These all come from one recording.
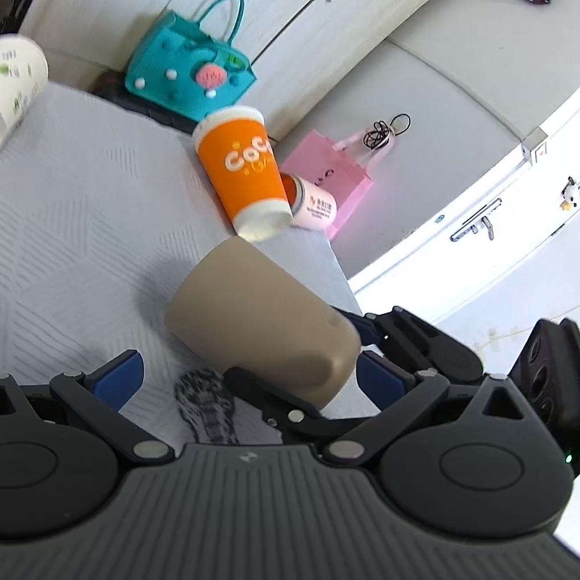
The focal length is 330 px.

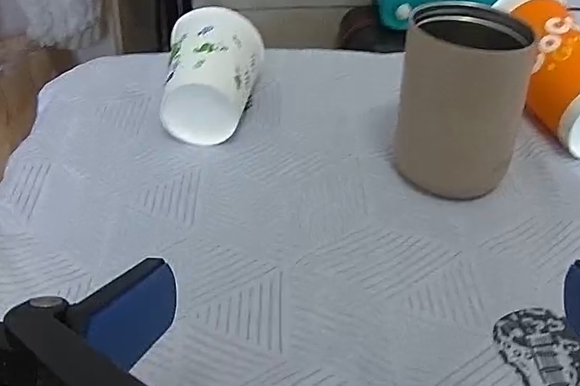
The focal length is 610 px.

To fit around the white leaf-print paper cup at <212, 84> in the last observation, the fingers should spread 6.2 cm.
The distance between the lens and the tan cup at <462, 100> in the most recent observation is 33.7 cm.
